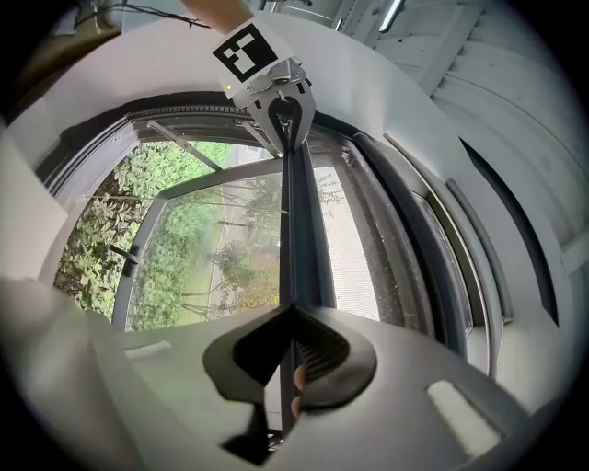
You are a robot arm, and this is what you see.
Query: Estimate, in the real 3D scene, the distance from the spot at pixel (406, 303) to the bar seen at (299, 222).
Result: approx. 8.5 inches
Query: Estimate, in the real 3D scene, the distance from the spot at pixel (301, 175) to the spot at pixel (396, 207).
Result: approx. 7.7 inches
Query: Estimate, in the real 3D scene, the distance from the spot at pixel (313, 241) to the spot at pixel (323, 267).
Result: approx. 1.0 inches
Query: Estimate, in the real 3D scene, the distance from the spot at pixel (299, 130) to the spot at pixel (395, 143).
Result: approx. 14.5 inches
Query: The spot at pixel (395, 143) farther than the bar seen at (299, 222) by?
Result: approx. 7.6 inches
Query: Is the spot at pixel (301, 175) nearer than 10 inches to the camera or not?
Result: yes
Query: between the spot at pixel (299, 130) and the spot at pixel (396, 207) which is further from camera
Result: the spot at pixel (396, 207)
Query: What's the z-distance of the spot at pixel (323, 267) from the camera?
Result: approx. 4.7 inches
